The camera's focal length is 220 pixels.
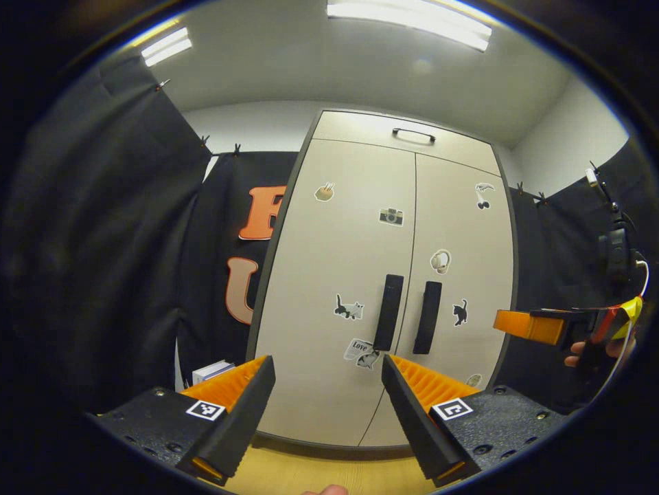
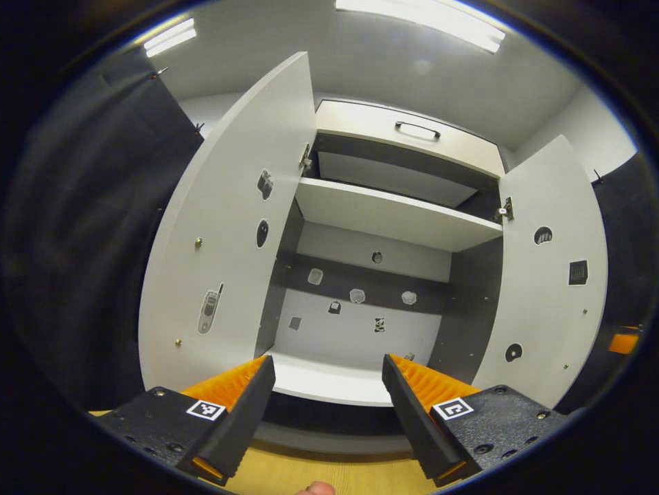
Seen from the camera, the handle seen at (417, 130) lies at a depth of seventeen centimetres.
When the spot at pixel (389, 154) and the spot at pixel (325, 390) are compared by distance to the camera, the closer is the spot at pixel (325, 390).
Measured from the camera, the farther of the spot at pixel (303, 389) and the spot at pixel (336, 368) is the spot at pixel (336, 368).
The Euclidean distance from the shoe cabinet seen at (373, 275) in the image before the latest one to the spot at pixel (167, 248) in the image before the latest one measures ninety-three centimetres.
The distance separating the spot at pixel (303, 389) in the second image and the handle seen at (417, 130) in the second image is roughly twenty-eight centimetres.
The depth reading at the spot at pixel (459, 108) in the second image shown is thirty-one centimetres.
